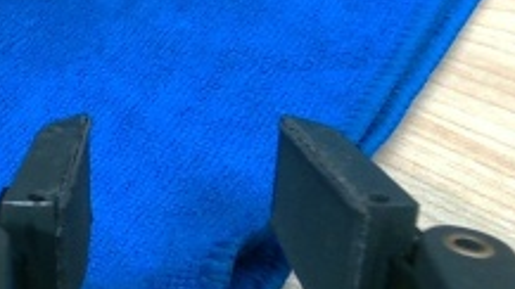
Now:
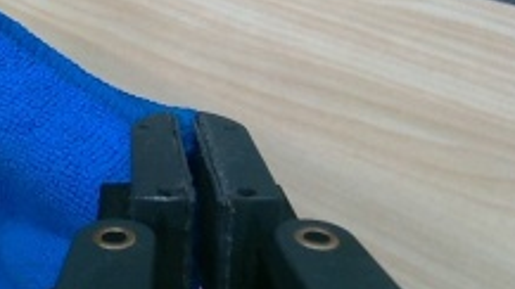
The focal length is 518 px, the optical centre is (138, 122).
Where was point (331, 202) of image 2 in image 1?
out of view
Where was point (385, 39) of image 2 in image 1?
out of view
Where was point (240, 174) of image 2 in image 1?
on the gripper
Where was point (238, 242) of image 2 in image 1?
on the gripper
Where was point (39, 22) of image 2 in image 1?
out of view
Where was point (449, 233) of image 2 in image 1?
out of view
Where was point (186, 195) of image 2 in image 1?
on the gripper
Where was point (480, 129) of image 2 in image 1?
out of view
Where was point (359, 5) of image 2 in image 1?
out of view
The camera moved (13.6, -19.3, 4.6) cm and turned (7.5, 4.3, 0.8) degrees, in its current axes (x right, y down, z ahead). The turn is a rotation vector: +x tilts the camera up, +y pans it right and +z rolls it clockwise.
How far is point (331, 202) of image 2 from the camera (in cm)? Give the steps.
In image 1: out of view, so can't triangulate
Estimated depth ≈ 21.6 cm
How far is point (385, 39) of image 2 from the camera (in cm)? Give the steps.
In image 1: out of view, so can't triangulate
Estimated depth ≈ 26.9 cm
